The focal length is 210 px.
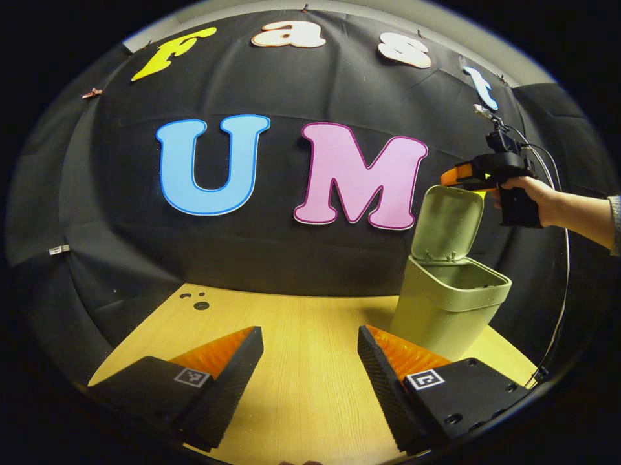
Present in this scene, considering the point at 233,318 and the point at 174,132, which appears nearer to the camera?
the point at 174,132

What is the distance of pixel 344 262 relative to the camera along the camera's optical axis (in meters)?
0.61

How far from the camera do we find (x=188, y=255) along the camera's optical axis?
565 millimetres

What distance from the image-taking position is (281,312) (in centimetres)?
58.6

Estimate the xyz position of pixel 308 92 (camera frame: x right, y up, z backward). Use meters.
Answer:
(-0.003, 0.421, -0.425)

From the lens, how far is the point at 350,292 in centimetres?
66.1

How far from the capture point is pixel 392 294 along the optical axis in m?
0.69

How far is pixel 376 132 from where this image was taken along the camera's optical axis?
0.47m

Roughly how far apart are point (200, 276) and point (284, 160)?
19.56 inches

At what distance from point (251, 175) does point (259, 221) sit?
0.14 meters

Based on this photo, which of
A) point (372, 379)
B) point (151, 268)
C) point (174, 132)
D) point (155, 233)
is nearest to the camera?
point (372, 379)

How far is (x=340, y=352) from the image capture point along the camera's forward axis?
427 millimetres

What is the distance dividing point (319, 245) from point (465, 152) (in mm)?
604

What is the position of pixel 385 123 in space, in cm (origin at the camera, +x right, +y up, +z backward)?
(20.7, 34.3, -46.7)

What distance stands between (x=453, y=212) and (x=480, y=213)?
10.6 centimetres

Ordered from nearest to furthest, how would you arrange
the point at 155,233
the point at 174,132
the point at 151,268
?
the point at 174,132 < the point at 155,233 < the point at 151,268

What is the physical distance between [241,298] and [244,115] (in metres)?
0.63

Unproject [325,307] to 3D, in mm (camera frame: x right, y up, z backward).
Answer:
(50, -278, -631)

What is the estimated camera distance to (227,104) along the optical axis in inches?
16.11

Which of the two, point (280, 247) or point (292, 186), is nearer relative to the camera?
point (292, 186)

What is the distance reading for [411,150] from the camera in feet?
1.62

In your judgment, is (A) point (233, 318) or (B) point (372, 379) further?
(A) point (233, 318)

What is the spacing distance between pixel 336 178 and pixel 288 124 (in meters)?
0.20
